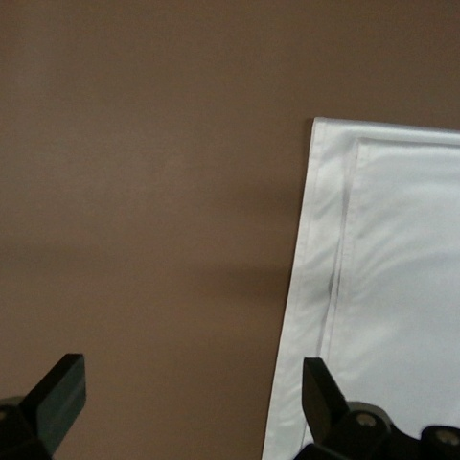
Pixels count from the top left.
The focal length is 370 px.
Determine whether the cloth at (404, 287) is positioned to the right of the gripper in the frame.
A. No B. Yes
B. Yes
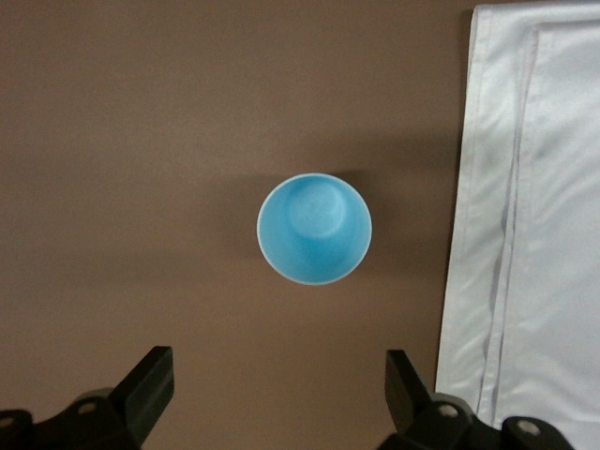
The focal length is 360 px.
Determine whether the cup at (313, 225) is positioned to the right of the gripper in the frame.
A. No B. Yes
B. Yes
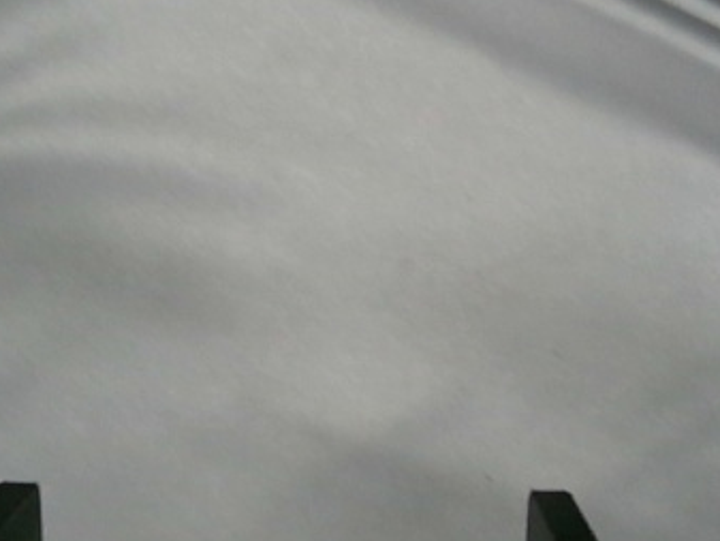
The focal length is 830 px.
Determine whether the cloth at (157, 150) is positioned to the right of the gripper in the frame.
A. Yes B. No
B. No
